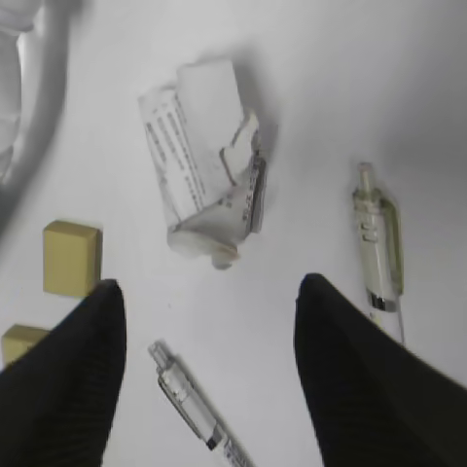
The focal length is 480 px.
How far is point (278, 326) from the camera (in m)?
0.220
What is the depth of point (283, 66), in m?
0.176
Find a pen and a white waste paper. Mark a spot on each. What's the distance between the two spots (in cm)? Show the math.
Pen: pixel (173, 381), depth ≈ 23.4 cm
White waste paper: pixel (201, 135), depth ≈ 16.4 cm
Offset in the image plane ≈ 11.0 cm
Depth offset = 23.4 - 16.4 = 7.0 cm
Distance = √(offset in the image plane² + depth offset²) = √(11.0² + 7.0²) = 13.0 cm
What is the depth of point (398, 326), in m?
0.201
